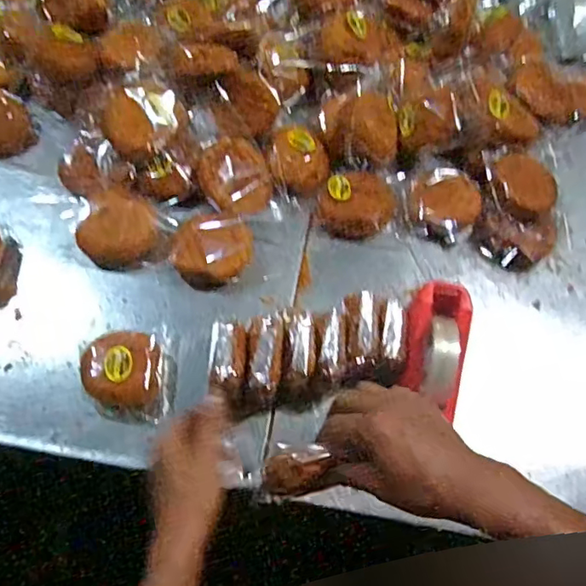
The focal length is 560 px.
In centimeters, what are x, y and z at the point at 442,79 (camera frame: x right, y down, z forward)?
(22.0, -31.4, 82.5)

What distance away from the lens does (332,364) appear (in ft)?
2.013

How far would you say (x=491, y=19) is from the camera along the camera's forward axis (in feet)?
2.935

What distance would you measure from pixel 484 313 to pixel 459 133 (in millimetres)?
247

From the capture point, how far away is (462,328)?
61.0 centimetres

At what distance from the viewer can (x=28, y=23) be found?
0.853m

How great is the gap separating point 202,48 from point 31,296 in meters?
0.409

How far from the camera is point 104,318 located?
716mm

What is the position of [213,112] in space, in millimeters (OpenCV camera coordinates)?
(-111, -250, 777)

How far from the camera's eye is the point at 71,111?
0.808 metres

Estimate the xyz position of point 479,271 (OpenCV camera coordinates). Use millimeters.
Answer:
(250, -29, 749)

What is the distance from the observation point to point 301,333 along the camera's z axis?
61.3 centimetres

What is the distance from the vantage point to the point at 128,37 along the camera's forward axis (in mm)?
832

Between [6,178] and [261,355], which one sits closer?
[261,355]

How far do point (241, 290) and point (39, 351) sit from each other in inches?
10.31

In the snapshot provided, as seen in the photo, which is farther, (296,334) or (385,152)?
(385,152)

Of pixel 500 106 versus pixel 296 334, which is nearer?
pixel 296 334

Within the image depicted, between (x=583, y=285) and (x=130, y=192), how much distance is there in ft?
2.058

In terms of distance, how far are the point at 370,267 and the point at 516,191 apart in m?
0.218

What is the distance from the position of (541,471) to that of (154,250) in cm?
55.2

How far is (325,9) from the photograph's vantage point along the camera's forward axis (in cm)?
82.6
